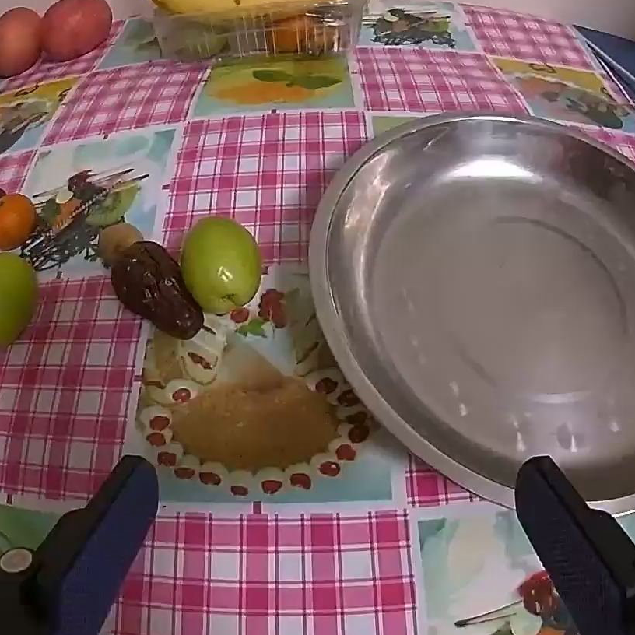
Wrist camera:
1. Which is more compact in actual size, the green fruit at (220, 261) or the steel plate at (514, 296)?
the green fruit
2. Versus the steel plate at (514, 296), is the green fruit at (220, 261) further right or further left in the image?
left
